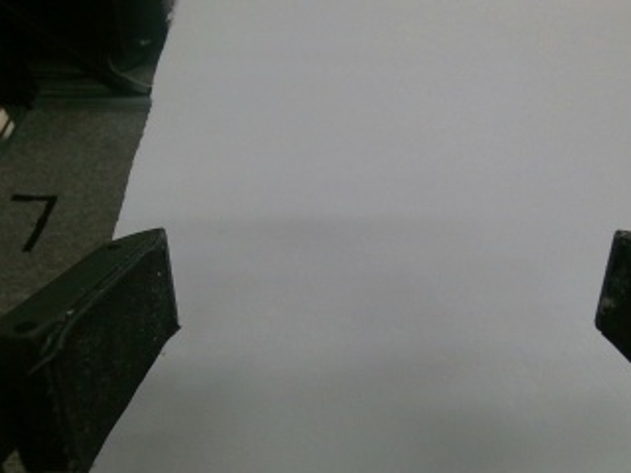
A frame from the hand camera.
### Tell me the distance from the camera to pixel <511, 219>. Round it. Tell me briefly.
18 centimetres.

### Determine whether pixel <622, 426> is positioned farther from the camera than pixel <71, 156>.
No

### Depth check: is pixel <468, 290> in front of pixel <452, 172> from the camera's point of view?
Yes

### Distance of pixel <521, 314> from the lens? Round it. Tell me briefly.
15 centimetres.

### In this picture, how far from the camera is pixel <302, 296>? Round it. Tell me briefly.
16 centimetres, roughly.

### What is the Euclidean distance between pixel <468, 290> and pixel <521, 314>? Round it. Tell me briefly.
About 2 centimetres.

